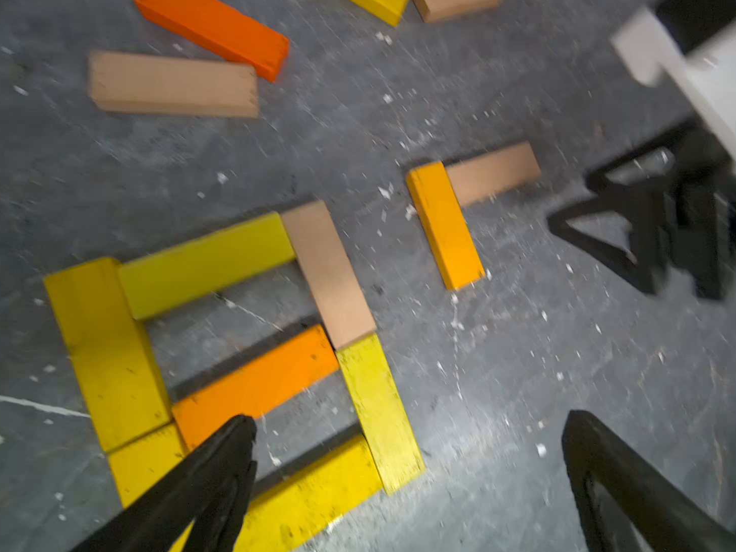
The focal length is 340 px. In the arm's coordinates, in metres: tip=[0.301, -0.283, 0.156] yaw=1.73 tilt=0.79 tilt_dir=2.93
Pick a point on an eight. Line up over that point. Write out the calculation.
Eight: at (259, 377)
Where the gripper would land: (339, 384)
Gap right in the image ≈ -0.049 m
Gap up in the image ≈ 0.007 m
Image right, in the arm's axes = (cos(yaw), sin(yaw)) = (cos(1.73), sin(1.73)) = (-0.159, 0.987)
Image up, in the arm's axes = (-sin(yaw), cos(yaw)) = (-0.987, -0.159)
Move = gap right · image right + gap up · image up = -0.049 · (-0.159, 0.987) + 0.007 · (-0.987, -0.159) = (0.001, -0.049) m
New position = tip + move = (0.301, -0.283) + (0.001, -0.049) = (0.302, -0.332) m
Distance to move = √(0.001² + (-0.049)²) = 0.049 m
Lined up already (within 0.02 m)? 0.049 ≥ 0.02, so no
